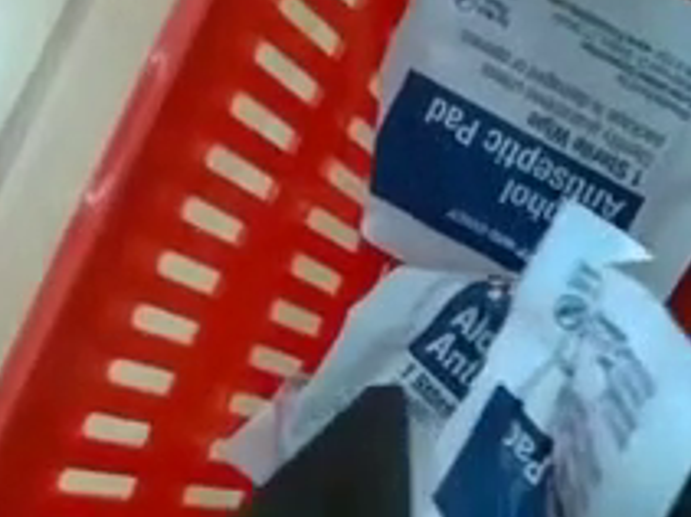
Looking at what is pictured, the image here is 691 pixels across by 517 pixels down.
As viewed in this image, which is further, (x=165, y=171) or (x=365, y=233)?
(x=365, y=233)

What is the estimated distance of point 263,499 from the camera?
0.081m

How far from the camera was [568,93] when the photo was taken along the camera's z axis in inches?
5.52

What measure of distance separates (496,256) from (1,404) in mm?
66

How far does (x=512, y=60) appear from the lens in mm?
142

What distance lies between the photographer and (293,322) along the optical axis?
0.154 m

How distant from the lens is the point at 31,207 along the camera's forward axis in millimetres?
194

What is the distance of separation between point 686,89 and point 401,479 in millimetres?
75

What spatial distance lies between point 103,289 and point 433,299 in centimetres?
4.2

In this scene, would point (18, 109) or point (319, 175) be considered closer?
point (319, 175)

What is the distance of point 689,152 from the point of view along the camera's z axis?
13.7 centimetres

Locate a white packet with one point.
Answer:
(548, 456)

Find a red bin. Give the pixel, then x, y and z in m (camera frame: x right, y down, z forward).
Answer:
(181,309), at (-0.020, 0.006, 0.134)

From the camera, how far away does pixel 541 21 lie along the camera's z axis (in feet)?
0.458

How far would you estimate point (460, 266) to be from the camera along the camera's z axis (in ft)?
0.487

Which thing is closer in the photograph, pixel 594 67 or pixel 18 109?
pixel 594 67

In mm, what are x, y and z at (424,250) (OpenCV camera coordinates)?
(11, -1, 150)

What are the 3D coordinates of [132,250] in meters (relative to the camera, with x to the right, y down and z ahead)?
(-0.024, -0.001, 0.124)

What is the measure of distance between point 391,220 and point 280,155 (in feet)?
0.070
